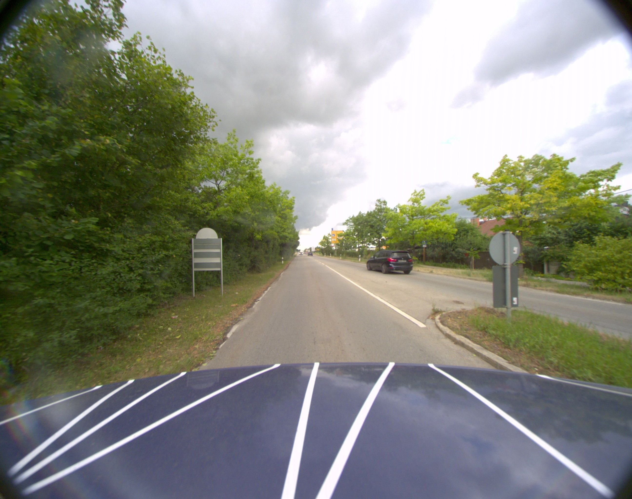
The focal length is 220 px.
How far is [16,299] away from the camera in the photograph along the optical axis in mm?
2401

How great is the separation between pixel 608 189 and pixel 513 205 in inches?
107

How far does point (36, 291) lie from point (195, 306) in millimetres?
5252

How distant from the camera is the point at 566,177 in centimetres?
931

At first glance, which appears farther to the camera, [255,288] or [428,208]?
[428,208]

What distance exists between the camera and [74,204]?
356 centimetres

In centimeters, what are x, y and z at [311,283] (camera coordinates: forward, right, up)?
(1189, -30, -168)

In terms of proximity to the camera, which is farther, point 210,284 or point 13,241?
point 210,284

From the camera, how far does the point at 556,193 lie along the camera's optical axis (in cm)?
873

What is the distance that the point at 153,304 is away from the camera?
225 inches

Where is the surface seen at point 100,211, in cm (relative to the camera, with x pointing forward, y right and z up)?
(441, -432, 81)

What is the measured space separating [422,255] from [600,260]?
21293 mm

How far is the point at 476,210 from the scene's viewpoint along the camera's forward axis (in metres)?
11.0

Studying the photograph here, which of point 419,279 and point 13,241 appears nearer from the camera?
point 13,241

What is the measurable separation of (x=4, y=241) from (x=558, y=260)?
2181cm

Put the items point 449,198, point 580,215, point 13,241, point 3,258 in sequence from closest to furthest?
point 3,258 < point 13,241 < point 580,215 < point 449,198

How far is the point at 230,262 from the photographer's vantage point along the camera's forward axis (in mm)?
11987

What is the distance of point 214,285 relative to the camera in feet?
34.8

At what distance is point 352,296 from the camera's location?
8302mm

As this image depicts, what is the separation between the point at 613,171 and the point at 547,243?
55.9 feet

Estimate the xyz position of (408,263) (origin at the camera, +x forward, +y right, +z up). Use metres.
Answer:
(12.99, 5.31, -0.69)

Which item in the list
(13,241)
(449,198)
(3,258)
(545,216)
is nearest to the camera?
(3,258)

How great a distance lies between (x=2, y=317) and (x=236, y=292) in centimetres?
771
